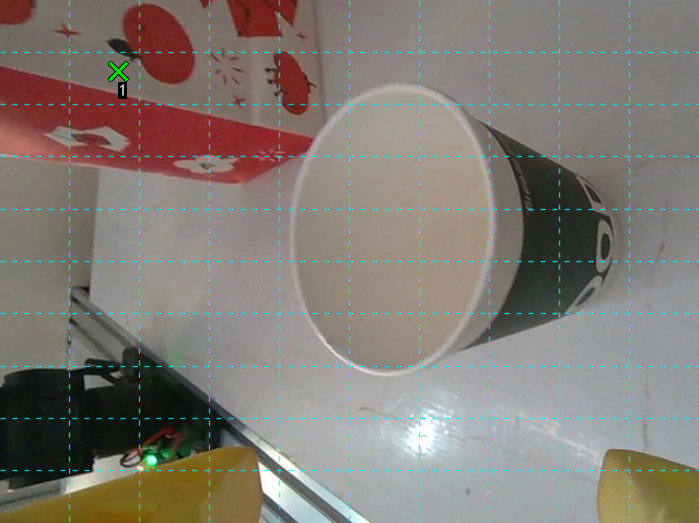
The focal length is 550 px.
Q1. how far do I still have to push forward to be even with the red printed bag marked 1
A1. 20.9 centimetres.

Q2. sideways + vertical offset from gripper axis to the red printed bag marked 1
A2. Left 15.0 centimetres and up 4.4 centimetres.

